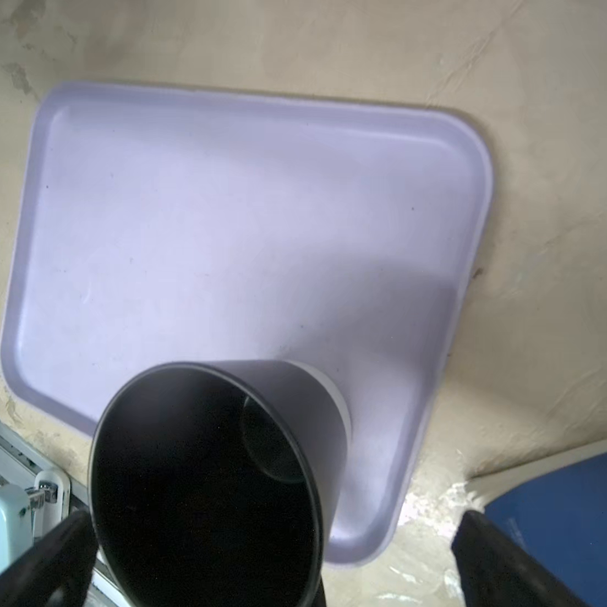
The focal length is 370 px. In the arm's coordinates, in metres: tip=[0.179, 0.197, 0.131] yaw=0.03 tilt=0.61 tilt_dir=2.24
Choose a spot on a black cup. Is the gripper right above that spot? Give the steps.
Black cup: pixel (211, 515)
Going straight down, the gripper lands at: (351, 430)
Gap right in the picture ≈ -0.059 m
Gap up in the picture ≈ -0.032 m
Picture right, in the arm's axes = (cos(yaw), sin(yaw)) = (cos(0.03), sin(0.03)) = (1.000, 0.030)
Picture up, in the arm's axes = (-sin(yaw), cos(yaw)) = (-0.030, 1.000)
Move = gap right × picture right + gap up × picture up = -0.059 × (1.000, 0.030) + (-0.032) × (-0.030, 1.000) = (-0.058, -0.034) m
New position = tip + move = (0.179, 0.197) + (-0.058, -0.034) = (0.121, 0.163) m
Length of the move = √((-0.058)² + (-0.034)²) = 0.067 m
Lined up (within 0.02 m)? 0.067 ≥ 0.02, so no
